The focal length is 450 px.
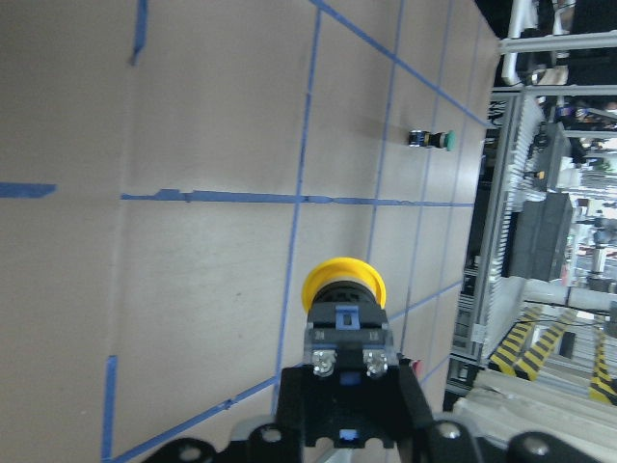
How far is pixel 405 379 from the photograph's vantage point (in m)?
0.144

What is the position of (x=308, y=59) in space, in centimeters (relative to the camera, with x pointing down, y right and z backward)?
(-21.2, -0.4, -54.5)

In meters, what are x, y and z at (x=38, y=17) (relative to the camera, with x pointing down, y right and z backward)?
(-0.141, -0.179, -0.292)

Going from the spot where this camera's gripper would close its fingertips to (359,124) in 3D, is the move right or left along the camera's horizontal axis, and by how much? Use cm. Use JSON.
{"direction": "right", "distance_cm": 6.0}

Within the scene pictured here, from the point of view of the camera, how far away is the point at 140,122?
36.7 cm

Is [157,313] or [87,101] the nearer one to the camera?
[87,101]

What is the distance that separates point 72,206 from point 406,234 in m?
0.706

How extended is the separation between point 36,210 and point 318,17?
400mm

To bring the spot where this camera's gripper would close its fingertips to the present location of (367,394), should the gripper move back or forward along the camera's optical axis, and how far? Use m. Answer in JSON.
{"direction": "back", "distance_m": 0.020}

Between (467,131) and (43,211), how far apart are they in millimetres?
1088

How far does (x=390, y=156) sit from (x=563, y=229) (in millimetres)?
1549

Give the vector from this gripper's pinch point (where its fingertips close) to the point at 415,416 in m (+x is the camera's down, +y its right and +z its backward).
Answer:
(-0.007, 0.016, 0.037)

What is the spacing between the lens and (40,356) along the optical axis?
326mm

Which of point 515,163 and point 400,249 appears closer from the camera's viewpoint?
point 400,249

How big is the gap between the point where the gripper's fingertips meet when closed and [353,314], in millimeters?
28

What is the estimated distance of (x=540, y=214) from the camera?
1.972 metres

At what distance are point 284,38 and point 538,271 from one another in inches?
72.21

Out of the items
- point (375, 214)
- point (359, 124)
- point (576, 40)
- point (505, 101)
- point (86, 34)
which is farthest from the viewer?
point (505, 101)

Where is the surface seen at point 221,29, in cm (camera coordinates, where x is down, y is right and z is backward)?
(-19.4, -8.5, -42.4)

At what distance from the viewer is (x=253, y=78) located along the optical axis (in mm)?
470

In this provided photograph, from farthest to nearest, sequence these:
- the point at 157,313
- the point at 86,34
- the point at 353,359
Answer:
the point at 157,313
the point at 86,34
the point at 353,359

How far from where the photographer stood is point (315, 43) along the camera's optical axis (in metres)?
0.553

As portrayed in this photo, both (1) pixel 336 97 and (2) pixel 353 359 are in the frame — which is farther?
(1) pixel 336 97

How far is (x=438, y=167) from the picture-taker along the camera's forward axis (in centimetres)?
102.8

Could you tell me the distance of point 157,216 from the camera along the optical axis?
1.295ft

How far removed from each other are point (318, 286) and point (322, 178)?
16.91 inches

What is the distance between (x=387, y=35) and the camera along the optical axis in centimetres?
71.7
